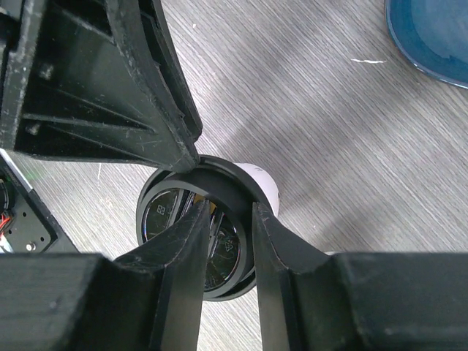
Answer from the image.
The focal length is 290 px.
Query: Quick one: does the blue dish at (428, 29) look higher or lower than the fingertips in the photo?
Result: higher
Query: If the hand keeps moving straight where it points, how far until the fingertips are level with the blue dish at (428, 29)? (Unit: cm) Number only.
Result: 13.0
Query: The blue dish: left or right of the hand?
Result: right
